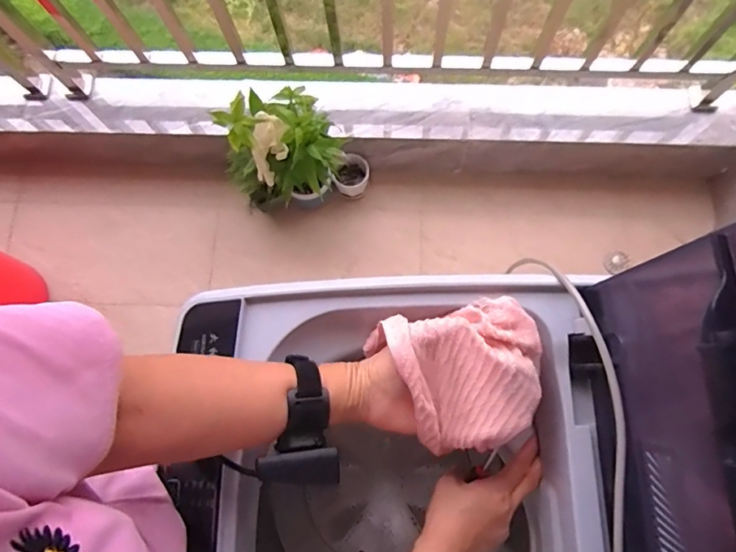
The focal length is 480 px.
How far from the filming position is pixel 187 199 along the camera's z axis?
1.517 metres

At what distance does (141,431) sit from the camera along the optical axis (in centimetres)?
34.6

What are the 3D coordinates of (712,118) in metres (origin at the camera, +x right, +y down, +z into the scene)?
(1.047, -0.480, 1.408)

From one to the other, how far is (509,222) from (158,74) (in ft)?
3.597

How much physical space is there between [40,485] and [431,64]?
1188 mm

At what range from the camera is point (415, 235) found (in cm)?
148.1

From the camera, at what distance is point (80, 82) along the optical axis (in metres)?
1.459

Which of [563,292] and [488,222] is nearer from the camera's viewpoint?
[563,292]

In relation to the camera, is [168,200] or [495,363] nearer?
[495,363]

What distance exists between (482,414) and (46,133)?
5.596ft

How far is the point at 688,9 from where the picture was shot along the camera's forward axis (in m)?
1.047

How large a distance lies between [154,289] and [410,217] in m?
0.831

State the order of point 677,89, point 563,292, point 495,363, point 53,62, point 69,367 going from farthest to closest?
point 53,62
point 677,89
point 563,292
point 495,363
point 69,367

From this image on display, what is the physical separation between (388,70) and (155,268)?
932 mm

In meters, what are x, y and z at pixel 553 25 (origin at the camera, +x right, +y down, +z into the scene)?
(0.442, -0.595, 1.114)

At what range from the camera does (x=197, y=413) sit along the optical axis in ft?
1.192

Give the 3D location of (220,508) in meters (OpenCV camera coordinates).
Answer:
(-0.138, 0.218, 0.452)

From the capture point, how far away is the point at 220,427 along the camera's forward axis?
0.375 metres

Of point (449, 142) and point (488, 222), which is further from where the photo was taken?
point (488, 222)

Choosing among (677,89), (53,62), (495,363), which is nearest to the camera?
(495,363)

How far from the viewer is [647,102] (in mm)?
1326

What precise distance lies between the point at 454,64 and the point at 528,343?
3.223 ft

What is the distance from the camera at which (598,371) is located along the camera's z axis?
0.420m
